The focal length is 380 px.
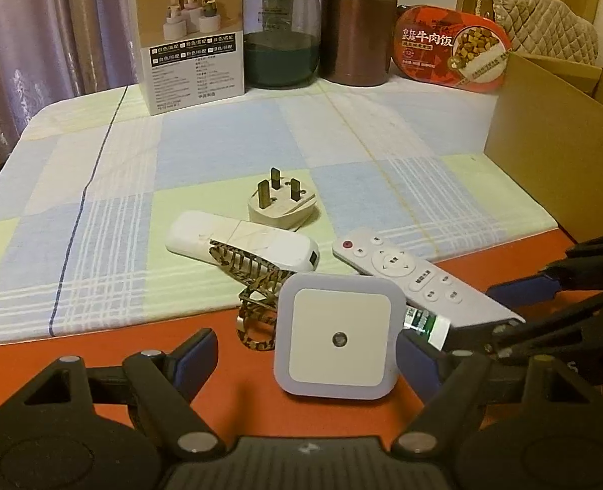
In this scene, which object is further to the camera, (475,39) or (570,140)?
(475,39)

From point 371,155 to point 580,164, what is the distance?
215mm

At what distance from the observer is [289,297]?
7.51 inches

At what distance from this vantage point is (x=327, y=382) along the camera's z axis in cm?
18.7

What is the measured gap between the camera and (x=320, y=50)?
515 millimetres

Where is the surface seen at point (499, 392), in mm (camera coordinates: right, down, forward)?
(53, 40, 86)

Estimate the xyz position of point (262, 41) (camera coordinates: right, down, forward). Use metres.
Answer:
(-0.053, -0.271, 0.447)

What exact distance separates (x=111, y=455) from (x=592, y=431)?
0.090 metres

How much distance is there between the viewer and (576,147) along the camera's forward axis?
267 mm

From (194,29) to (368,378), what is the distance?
0.424 m

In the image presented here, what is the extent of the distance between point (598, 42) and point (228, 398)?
1160mm

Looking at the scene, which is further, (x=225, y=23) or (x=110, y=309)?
(x=225, y=23)

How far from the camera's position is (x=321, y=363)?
0.188 metres

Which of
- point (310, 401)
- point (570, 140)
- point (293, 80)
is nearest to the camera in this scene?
point (310, 401)

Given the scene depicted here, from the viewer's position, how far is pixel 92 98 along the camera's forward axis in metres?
0.497

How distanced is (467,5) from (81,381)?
31.39 inches

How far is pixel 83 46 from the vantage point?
102.8cm

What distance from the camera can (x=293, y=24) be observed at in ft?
1.467

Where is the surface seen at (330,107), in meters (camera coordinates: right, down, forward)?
(0.036, -0.177, 0.463)

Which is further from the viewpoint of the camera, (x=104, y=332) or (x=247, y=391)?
(x=104, y=332)

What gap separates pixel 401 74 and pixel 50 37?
125.0 centimetres

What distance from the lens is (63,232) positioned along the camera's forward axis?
0.290m

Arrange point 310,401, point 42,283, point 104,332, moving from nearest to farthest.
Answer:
point 310,401 < point 104,332 < point 42,283
